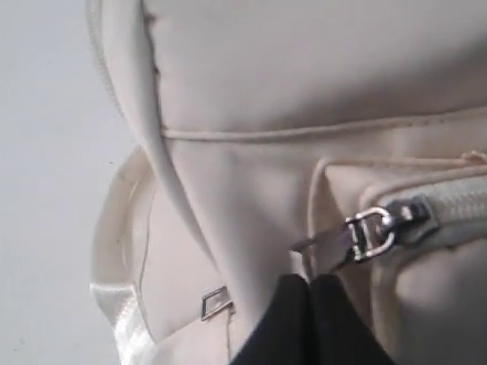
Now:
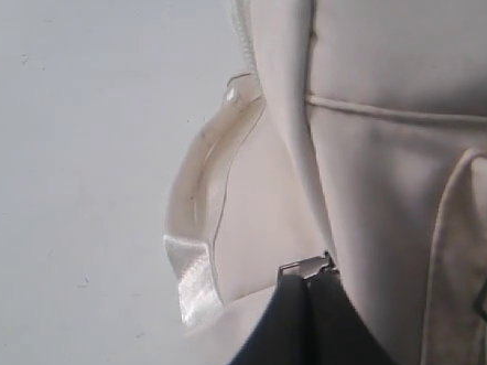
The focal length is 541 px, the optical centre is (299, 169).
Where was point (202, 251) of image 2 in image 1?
[129, 294]
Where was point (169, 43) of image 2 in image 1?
[85, 86]
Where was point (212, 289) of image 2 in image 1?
[143, 330]
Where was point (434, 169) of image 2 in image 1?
[295, 182]
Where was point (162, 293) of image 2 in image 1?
[100, 343]
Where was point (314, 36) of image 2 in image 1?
[157, 73]
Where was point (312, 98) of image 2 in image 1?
[167, 132]
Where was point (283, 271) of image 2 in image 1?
[206, 301]
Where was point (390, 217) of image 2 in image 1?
[264, 236]
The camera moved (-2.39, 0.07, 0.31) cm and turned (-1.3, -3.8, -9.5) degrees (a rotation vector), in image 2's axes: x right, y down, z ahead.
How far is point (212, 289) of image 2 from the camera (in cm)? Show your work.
Same point in image 1: (143, 330)
Lens distortion: small
Corrected for the turn = (143, 330) rotated by (1.3, 3.8, 9.5) degrees = (159, 290)
Parallax in x = 159 − 212 = -53 px
Pixels from centre = 159 − 299 = -140 px
Depth = (focal length × move right − pixels from centre × move ahead) ÷ parallax = (541 × (-2.39) − (-140) × 0.31) ÷ (-53) = (-1292.99 − (-43.4)) ÷ (-53) = -1249.59 ÷ (-53) = 23.6 cm
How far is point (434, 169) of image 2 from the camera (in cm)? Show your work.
Same point in image 1: (295, 182)
Lens distortion: small
Corrected for the turn = (295, 182) rotated by (1.3, 3.8, 9.5) degrees = (330, 172)
Parallax in x = 330 − 434 = -104 px
Pixels from centre = 330 − 299 = 31 px
Depth = (focal length × move right − pixels from centre × move ahead) ÷ parallax = (541 × (-2.39) − 31 × 0.31) ÷ (-104) = (-1292.99 − 9.61) ÷ (-104) = -1302.6 ÷ (-104) = 12.5 cm
